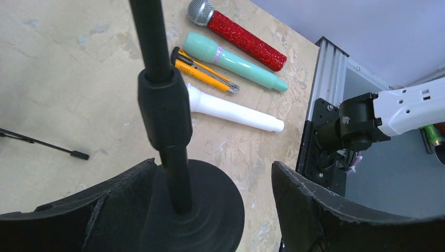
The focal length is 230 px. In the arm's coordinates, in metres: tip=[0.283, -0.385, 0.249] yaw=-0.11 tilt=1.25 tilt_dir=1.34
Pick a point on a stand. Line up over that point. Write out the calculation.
Stand: pixel (163, 110)
Spot straight below the gripper: (168, 195)
Gap right in the image ≈ -0.039 m
Gap up in the image ≈ 0.014 m
Image right, in the arm's axes = (cos(yaw), sin(yaw)) = (cos(-0.11), sin(-0.11)) = (0.994, -0.110)
Image up, in the arm's axes = (-sin(yaw), cos(yaw)) = (0.110, 0.994)
Move = gap right × image right + gap up × image up = -0.039 × (0.994, -0.110) + 0.014 × (0.110, 0.994) = (-0.037, 0.018) m
Goal = tip + move = (0.283, -0.385) + (-0.037, 0.018) = (0.246, -0.367) m
Distance to move = √((-0.037)² + 0.018²) = 0.041 m
Lined up to begin with (within 0.02 m)? 0.041 ≥ 0.02, so no
